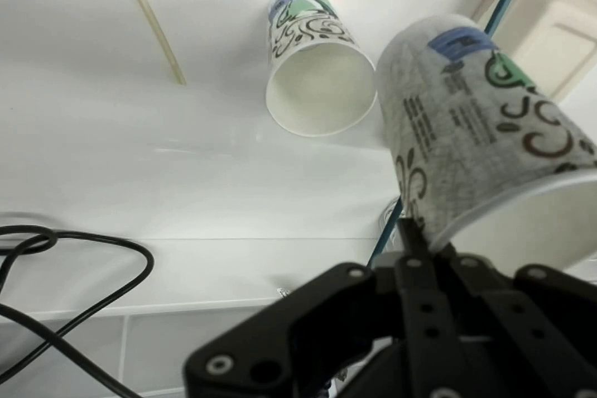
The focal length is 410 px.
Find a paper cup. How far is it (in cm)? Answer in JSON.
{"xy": [515, 193], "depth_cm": 12.2}
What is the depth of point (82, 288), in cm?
51.1
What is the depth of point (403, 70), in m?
0.18
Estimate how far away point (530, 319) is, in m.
0.09
